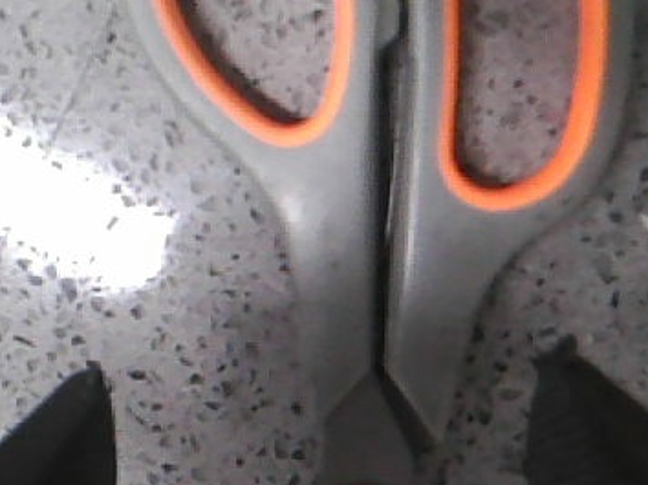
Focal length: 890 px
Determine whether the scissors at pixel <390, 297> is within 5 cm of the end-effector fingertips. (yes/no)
Yes.
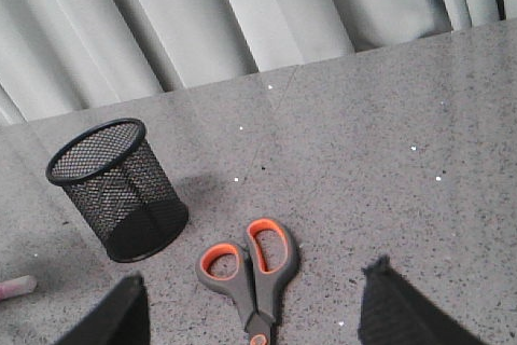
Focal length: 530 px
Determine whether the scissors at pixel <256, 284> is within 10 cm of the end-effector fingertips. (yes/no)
No.
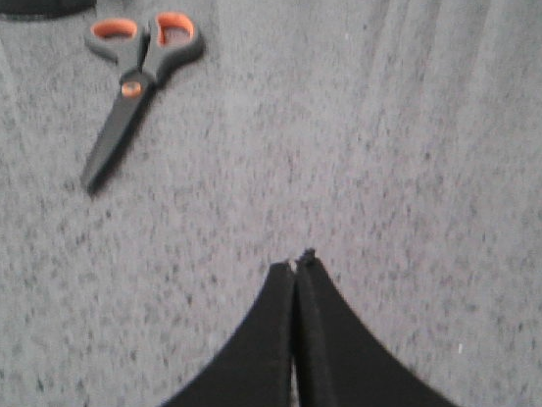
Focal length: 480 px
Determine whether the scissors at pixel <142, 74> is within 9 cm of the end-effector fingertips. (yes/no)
No.
